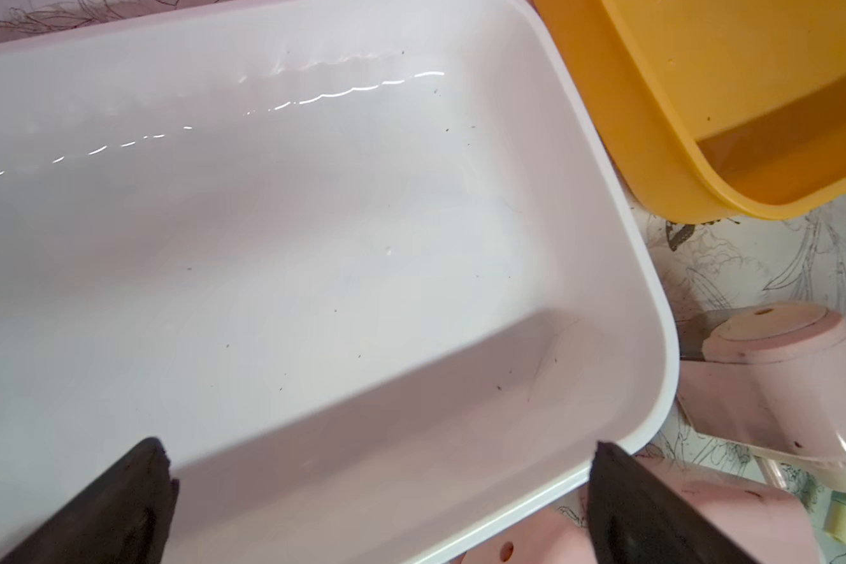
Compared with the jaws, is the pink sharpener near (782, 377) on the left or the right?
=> right
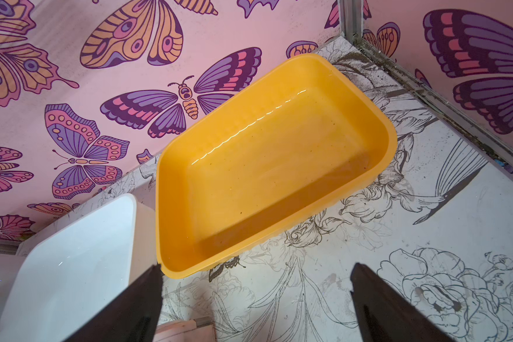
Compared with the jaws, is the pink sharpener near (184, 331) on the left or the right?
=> left
